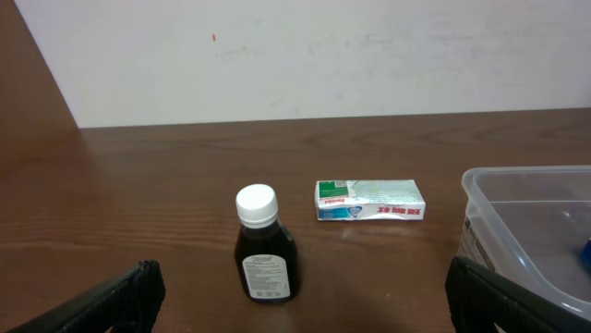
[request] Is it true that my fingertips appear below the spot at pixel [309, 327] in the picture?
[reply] No.
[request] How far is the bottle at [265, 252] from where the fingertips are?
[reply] About 143 millimetres.
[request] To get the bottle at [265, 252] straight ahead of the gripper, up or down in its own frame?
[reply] Down.
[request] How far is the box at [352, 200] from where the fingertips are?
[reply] About 247 millimetres.
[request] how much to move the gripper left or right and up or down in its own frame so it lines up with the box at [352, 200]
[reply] Right: 61 millimetres and down: 108 millimetres.
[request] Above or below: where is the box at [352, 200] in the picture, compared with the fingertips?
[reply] Above.
